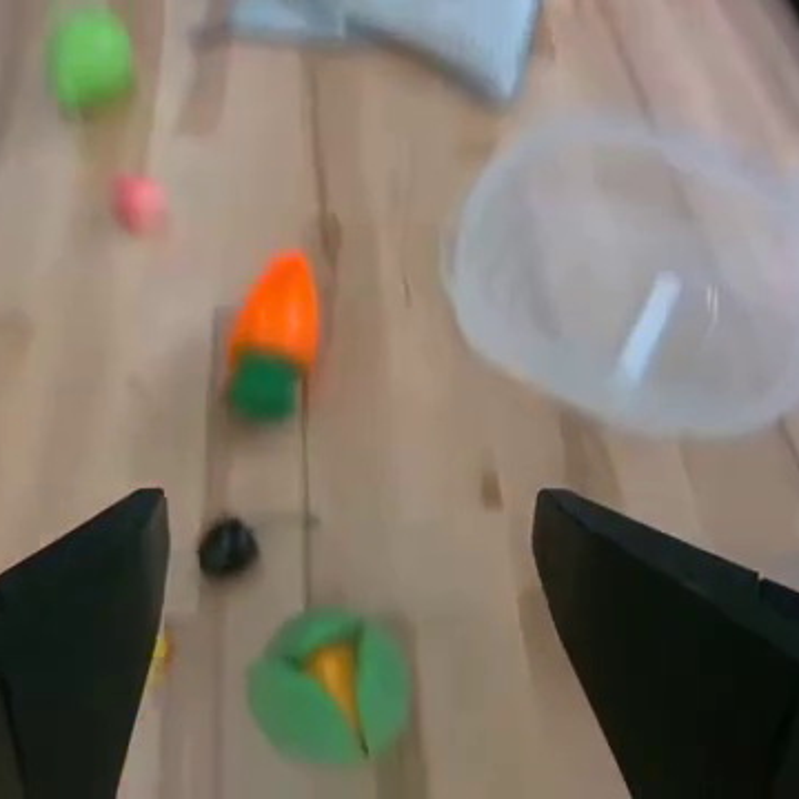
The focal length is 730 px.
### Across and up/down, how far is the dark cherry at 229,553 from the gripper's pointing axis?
3.9 centimetres to the left, then 10.1 centimetres down.

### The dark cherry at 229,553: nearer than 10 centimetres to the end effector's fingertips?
No.

